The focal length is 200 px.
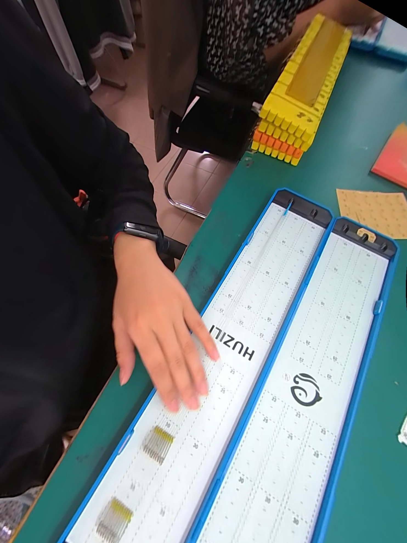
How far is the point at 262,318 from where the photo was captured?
225 millimetres

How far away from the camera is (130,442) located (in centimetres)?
17.8

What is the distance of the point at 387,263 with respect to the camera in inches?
10.04

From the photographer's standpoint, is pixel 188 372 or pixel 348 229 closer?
pixel 188 372

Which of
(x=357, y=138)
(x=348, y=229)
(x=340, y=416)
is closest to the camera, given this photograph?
(x=340, y=416)

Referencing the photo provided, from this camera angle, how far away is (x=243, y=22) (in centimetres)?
43.4

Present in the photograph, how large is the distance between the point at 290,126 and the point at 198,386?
349 millimetres

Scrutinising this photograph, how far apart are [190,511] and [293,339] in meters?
0.174

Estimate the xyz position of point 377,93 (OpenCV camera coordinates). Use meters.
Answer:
(0.461, -0.469, 0.522)

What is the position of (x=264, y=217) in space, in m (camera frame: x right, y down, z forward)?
(0.084, -0.075, 0.272)

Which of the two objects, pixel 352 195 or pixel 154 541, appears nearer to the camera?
pixel 154 541

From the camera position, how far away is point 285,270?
0.809ft

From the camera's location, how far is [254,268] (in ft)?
0.806

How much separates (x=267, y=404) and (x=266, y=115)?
360 mm

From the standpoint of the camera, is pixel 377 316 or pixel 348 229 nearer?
pixel 377 316

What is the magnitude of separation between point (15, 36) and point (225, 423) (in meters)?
0.352

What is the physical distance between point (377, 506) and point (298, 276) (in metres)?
0.229

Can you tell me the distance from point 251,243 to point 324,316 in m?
0.120

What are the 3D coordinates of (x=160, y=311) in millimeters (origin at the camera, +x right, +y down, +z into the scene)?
(-40, 38, 185)

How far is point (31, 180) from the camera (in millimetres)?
172

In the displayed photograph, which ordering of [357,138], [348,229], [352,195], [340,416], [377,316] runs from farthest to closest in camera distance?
[357,138]
[352,195]
[348,229]
[377,316]
[340,416]

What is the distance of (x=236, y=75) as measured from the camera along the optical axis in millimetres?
542

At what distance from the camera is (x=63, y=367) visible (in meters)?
0.202
